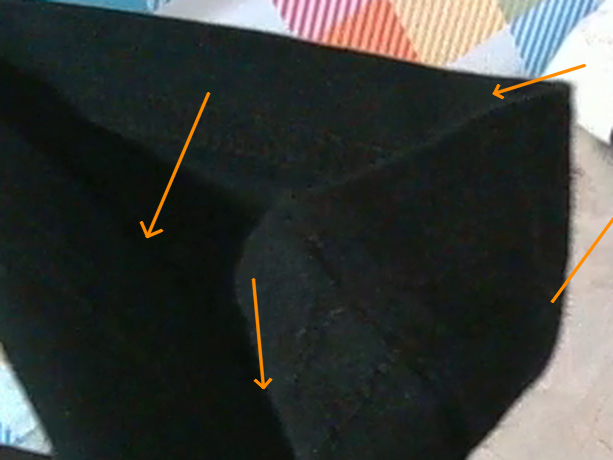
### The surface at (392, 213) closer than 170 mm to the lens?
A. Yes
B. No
A

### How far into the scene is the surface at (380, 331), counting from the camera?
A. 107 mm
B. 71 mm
B

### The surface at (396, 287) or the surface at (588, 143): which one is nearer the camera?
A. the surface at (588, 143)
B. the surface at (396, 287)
B

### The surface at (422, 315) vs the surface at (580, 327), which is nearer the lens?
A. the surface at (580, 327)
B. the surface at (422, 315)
B

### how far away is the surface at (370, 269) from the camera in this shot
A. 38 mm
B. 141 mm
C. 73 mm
C

